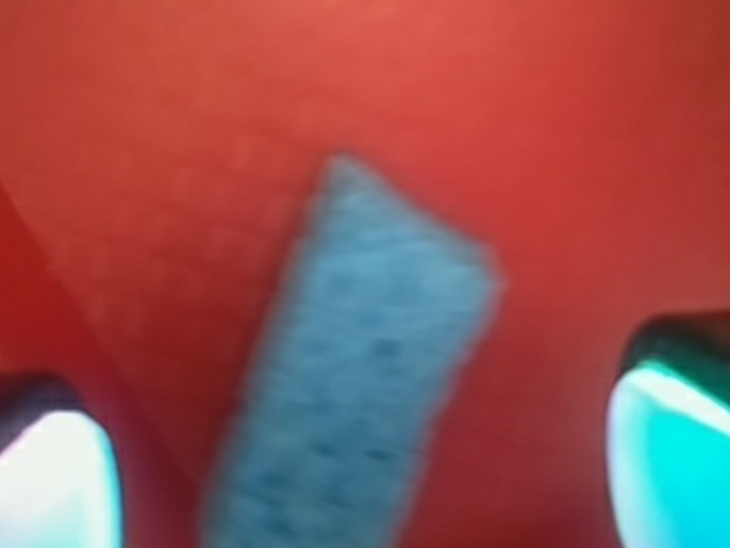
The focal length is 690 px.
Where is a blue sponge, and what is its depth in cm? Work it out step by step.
Pixel: (389, 296)
Edge pixels: (251, 371), (429, 440)
Span in the image = sqrt((429 - 251)**2 + (440 - 371)**2) = 191 px
Physical span ~ 2.8 cm
Depth = focal length * physical span / span in the image = 690 * 2.8 / 191 = 10.1 cm
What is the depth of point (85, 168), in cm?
11.2
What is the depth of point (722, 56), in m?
0.118
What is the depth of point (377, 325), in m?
0.096
